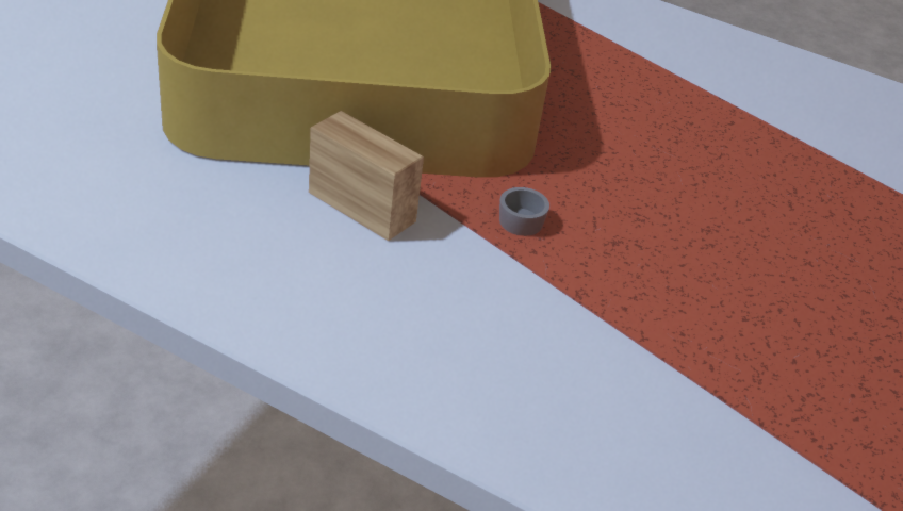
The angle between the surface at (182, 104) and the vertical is 0°.
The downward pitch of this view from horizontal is 40°.
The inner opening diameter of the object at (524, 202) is 2.8 cm.
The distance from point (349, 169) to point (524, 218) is 12.4 cm.
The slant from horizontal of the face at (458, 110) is 90°.
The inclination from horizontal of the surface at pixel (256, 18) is 0°.
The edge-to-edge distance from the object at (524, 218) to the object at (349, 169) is 5.7 cm.
